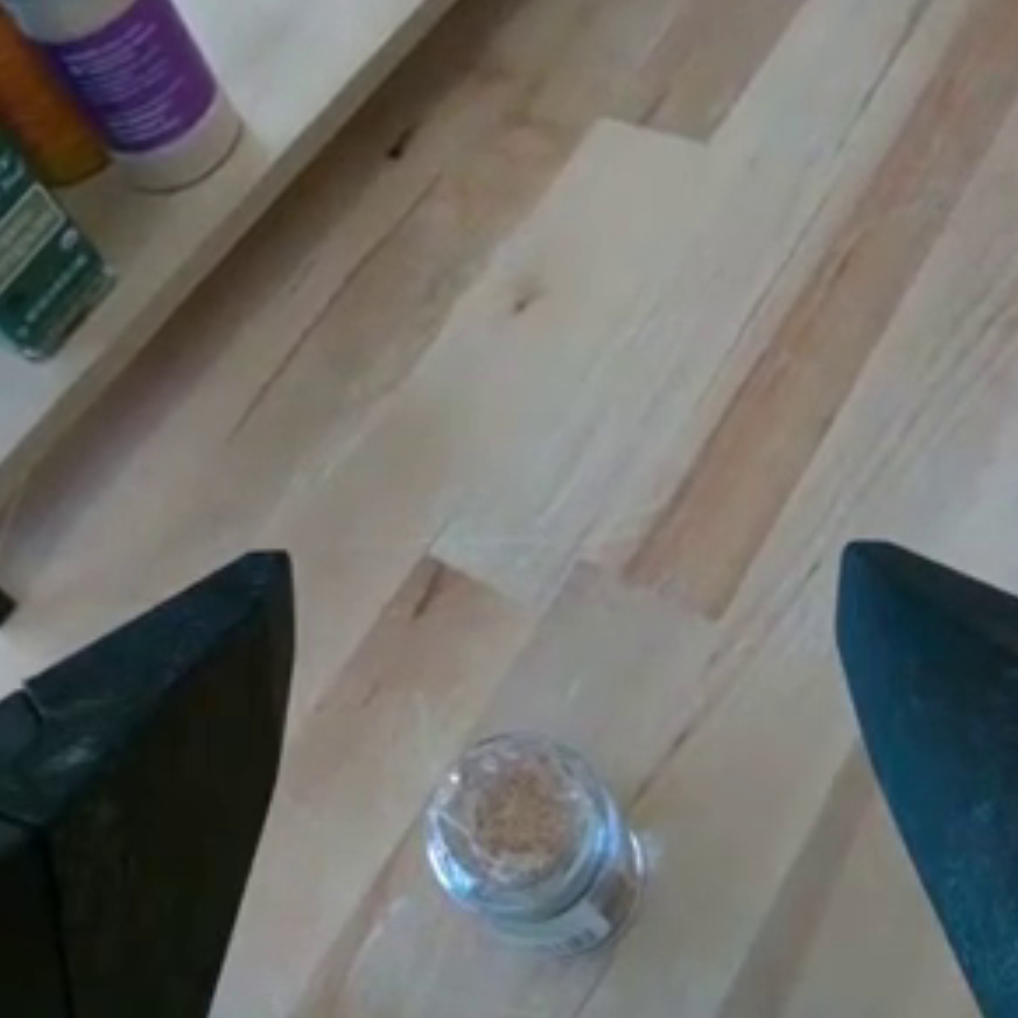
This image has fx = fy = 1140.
The purple label, compared to the small jar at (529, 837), appears on the left side in the image.
depth from camera, the purple label vs the small jar: farther
For the purple label versus the small jar in the camera frame, the vertical direction is up.
